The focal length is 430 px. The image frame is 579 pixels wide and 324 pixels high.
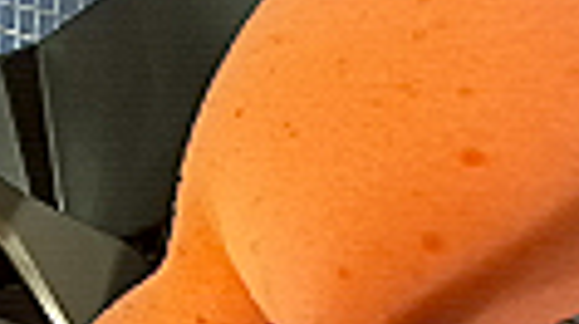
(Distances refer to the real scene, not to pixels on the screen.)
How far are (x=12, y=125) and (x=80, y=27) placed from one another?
0.124 m

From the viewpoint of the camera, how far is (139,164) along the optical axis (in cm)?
38.2

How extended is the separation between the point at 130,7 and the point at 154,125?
115 millimetres

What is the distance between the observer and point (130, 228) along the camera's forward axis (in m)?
0.394

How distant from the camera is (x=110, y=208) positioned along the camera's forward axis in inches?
15.89

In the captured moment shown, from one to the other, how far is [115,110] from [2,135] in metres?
0.139

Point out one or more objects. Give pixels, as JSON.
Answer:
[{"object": "sponge", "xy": [429, 144]}]

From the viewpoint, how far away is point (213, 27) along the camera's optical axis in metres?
0.303

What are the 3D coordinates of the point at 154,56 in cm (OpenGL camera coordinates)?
(-10.9, 8.5, -33.4)

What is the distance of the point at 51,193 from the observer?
42.6cm

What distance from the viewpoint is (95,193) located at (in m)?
0.410

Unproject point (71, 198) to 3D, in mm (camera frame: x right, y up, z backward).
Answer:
(-227, -39, -424)

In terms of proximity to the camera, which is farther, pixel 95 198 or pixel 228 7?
pixel 95 198

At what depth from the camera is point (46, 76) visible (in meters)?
0.437

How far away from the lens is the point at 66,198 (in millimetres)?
427

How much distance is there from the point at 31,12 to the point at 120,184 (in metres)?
0.536

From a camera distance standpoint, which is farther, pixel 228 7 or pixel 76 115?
pixel 76 115

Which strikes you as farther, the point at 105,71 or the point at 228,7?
the point at 105,71
